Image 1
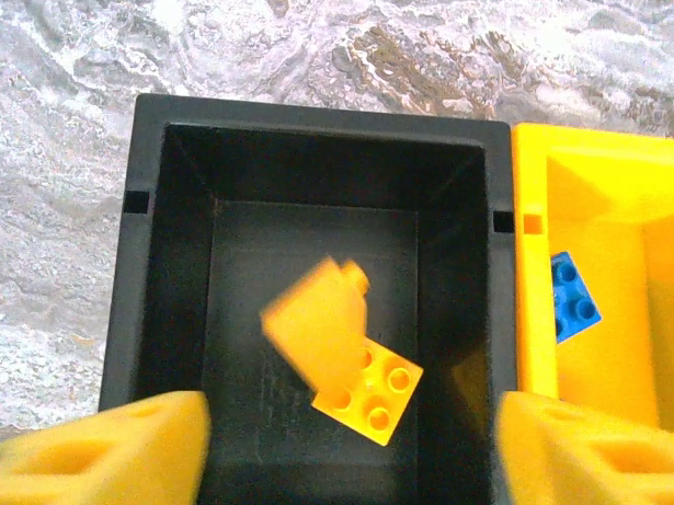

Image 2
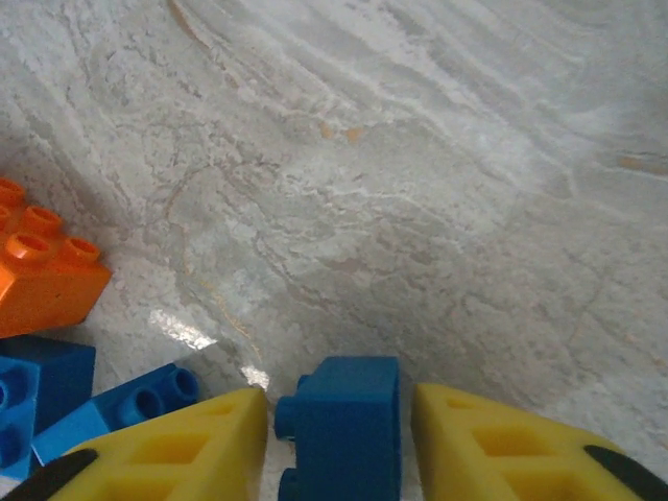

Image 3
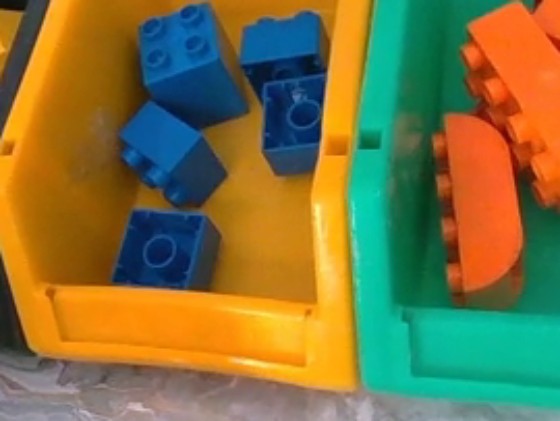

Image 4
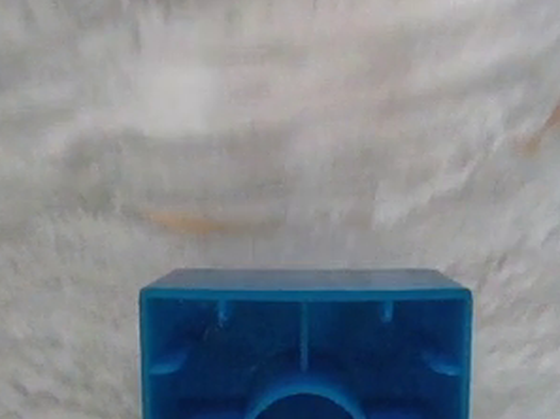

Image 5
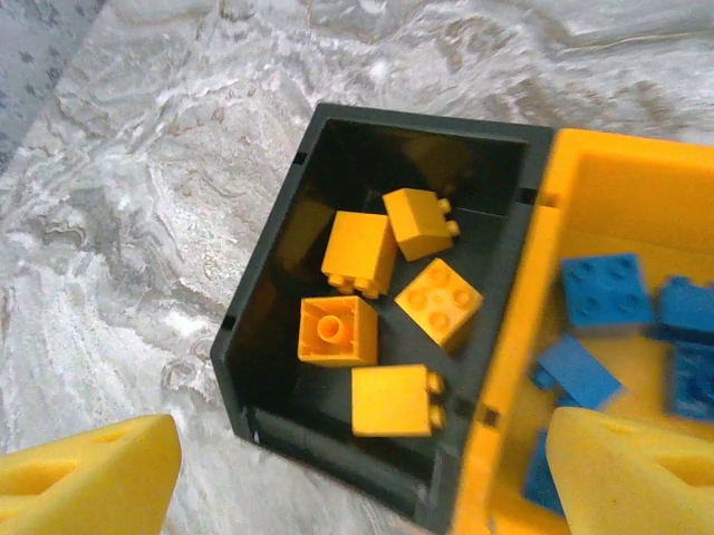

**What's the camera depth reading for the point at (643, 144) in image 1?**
14.4 centimetres

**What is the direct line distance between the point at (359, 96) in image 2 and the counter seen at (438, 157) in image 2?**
2.7 centimetres

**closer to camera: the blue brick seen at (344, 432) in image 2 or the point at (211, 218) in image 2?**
The blue brick seen at (344, 432) in image 2

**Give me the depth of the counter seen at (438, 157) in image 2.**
10.5 centimetres

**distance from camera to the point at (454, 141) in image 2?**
10.4 centimetres

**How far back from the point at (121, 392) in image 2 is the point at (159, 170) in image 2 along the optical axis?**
2.7 centimetres

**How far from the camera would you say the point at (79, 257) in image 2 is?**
11.2 centimetres

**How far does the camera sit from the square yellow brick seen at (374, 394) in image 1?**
15.8 centimetres

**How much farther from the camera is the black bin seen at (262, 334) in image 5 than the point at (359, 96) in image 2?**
11.2 centimetres

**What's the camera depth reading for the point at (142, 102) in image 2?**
12.1 centimetres

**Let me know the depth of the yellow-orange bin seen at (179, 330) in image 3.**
26.2 centimetres

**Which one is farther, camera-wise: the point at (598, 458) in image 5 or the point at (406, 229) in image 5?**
The point at (406, 229) in image 5

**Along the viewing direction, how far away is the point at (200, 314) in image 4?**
7.4 centimetres

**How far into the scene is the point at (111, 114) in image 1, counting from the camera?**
21.0 centimetres

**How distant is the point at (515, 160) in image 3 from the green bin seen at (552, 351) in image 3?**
7.2 centimetres

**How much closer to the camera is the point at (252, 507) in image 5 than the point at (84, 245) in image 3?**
4.7 centimetres

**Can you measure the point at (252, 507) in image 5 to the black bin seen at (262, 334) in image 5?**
11.0 centimetres

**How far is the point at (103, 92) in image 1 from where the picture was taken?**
21.2 centimetres

